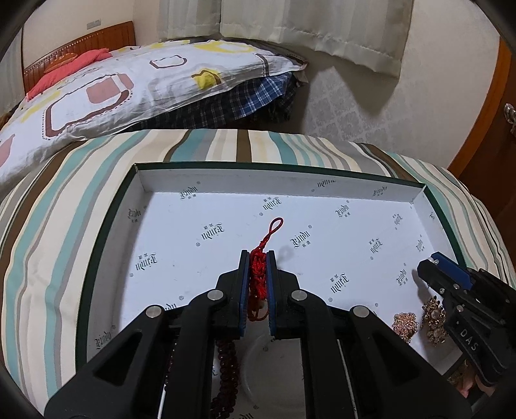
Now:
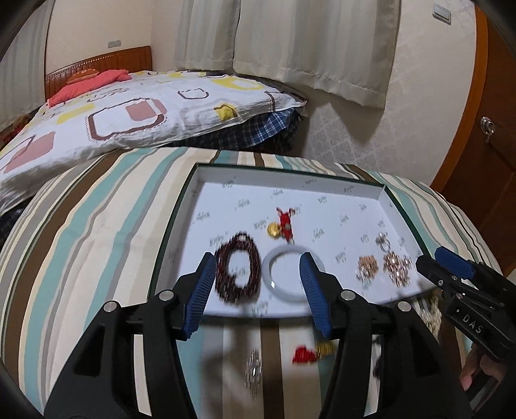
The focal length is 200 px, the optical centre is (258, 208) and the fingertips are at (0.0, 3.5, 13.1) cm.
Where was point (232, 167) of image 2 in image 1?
[193, 166]
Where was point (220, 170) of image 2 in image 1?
[174, 173]
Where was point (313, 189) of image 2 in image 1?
[329, 193]
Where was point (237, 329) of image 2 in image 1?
out of view
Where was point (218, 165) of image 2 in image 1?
[171, 165]
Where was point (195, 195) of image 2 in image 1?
[138, 218]
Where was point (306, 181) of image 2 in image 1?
[319, 182]
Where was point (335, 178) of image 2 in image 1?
[362, 176]
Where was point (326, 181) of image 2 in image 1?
[349, 182]
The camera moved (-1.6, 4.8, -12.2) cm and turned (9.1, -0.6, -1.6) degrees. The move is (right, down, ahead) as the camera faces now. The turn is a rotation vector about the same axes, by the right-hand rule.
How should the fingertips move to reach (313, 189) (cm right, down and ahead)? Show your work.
Match in image 1: (329, 193)
Lens distortion: small
With the camera's turn undone = (329, 193) rotated by (-9.1, 0.6, 1.6) degrees = (331, 227)
Shift in y = 227 - 189 = 38 px
Pixels from centre = 227 - 208 = 19 px
Depth = (focal length * move down - pixels from centre * move ahead) / shift = (200 * 4.8 - 19 * (-12.2)) / 38 = (960 - (-231.8)) / 38 = 1191.8 / 38 = 31.4 cm
Right of the camera ~ 9.0 cm
Down from the camera ~ -3.1 cm
From the fingertips = (right, down, depth) - fingertips = (9.0, -3.1, 31.4) - (0.0, 3.5, 13.1) = (9.0, -6.6, 18.3) cm
Between the fingers? no
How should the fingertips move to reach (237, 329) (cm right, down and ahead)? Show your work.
Match in image 1: out of view, so can't triangulate
Depth ~ 15.1 cm
Right of the camera ~ -1.9 cm
Down from the camera ~ 10.7 cm
From the fingertips = (right, down, depth) - fingertips = (-1.9, 10.7, 15.1) - (0.0, 3.5, 13.1) = (-1.9, 7.2, 2.0) cm
Between the fingers? no
